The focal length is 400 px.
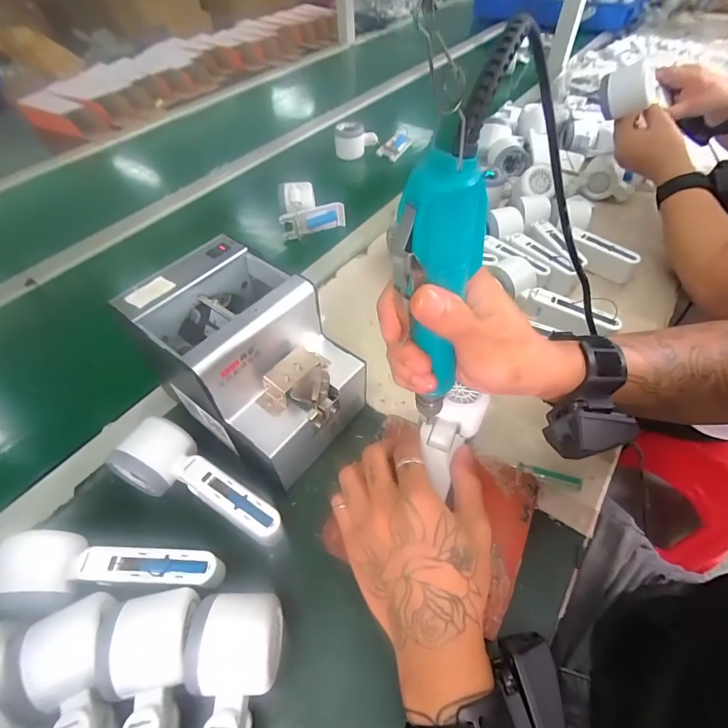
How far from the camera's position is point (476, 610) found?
24.6 centimetres

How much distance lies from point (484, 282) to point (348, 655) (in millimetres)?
297

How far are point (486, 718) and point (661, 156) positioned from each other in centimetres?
65.3

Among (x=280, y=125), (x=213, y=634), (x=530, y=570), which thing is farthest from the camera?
(x=280, y=125)

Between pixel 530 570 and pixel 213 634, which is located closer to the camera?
pixel 213 634

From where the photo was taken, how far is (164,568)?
0.30 meters

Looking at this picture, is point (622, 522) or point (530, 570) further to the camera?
point (622, 522)

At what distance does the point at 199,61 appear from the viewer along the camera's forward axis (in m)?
1.01

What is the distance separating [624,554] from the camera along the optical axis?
18.31 inches

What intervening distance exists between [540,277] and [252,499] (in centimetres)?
42.2

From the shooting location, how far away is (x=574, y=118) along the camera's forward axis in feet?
2.31

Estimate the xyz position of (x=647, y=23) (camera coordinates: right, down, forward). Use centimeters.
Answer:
(89.5, -107.2, 124.7)

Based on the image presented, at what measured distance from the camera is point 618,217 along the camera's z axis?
24.98 inches

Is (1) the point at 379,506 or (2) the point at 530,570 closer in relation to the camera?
(1) the point at 379,506

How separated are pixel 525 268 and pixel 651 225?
0.945ft

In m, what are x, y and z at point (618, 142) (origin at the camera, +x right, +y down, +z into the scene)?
(0.351, -0.306, 0.545)

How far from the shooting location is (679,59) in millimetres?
919

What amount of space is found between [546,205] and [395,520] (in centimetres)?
51.0

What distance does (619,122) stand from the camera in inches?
21.36

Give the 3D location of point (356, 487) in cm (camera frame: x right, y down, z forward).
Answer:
(-0.5, 9.1, 29.3)

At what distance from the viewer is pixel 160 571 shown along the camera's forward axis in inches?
11.68

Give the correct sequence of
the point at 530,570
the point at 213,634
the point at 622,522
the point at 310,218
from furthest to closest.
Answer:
the point at 310,218
the point at 622,522
the point at 530,570
the point at 213,634

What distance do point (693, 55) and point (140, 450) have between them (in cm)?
138.8
